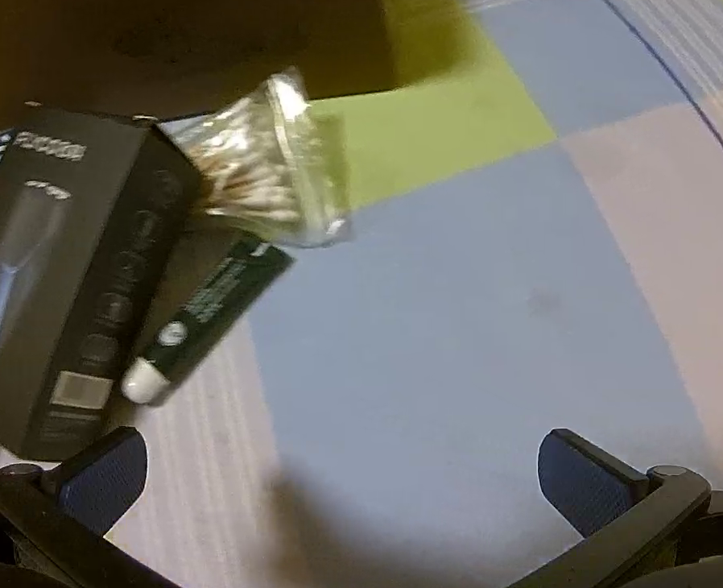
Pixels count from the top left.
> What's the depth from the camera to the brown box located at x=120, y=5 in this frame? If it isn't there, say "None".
Roughly 214mm from the viewpoint.
